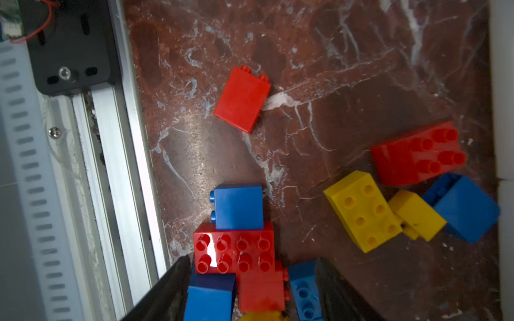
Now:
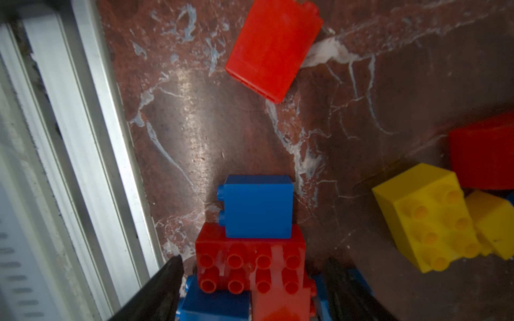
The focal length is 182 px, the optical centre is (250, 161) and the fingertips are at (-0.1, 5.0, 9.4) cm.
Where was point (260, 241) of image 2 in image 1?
[241, 231]
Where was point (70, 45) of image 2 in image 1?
[118, 104]
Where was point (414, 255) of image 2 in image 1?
[355, 238]
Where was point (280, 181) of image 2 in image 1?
[253, 185]
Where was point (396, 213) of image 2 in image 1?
[335, 205]
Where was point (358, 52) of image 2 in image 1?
[299, 100]
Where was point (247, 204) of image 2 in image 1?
[230, 203]
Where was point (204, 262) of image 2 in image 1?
[199, 247]
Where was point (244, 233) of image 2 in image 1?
[228, 225]
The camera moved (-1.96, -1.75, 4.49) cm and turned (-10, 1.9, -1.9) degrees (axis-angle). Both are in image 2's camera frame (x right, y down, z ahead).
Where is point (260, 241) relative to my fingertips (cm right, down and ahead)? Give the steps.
In image 1: (241, 231)
Lens distortion: small
Without the rotation = (241, 231) rotated by (10, -1.9, 1.9) degrees = (234, 196)
Shift in y = 196 − 241 = -45 px
Pixels from centre = 196 − 161 = 35 px
Depth = (focal length × move down − pixels from centre × move ahead) / shift = (182 × (-1.75) − 35 × 4.49) / (-45) = (-318.5 − 157.15) / (-45) = -475.65 / (-45) = 10.6 cm
Right of the camera ≈ 0.6 cm
Down from the camera ≈ 4.4 cm
From the fingertips = (right, down, depth) − fingertips = (0.6, 4.4, 10.6) − (-0.1, 5.0, 9.4) = (0.7, -0.6, 1.2) cm
Between the fingers? maybe
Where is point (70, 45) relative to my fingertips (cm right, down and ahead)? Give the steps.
In image 1: (118, 104)
Lens distortion: small
Without the rotation = (118, 104) rotated by (10, -1.9, 1.9) degrees = (100, 59)
Shift in x = 100 − 70 = 30 px
Pixels from centre = 100 − 250 = -150 px
Depth = (focal length × move right − pixels from centre × move ahead) / shift = (182 × (-1.96) − (-150) × 4.49) / 30 = (-356.72 − (-673.5)) / 30 = 316.78 / 30 = 10.6 cm
Right of the camera ≈ -10.5 cm
Down from the camera ≈ -6.3 cm
From the fingertips = (right, down, depth) − fingertips = (-10.5, -6.3, 10.6) − (-0.1, 5.0, 9.4) = (-10.4, -11.3, 1.2) cm
Between the fingers? no
